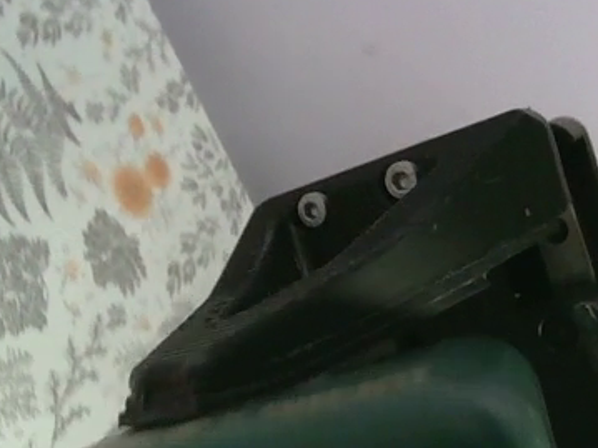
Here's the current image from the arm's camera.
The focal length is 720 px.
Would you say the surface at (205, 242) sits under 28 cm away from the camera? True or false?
false

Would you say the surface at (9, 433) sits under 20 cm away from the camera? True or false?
false

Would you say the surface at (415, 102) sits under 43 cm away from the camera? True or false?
false

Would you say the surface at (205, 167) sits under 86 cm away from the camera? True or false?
true

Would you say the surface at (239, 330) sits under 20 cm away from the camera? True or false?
true

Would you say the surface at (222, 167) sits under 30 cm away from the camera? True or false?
false

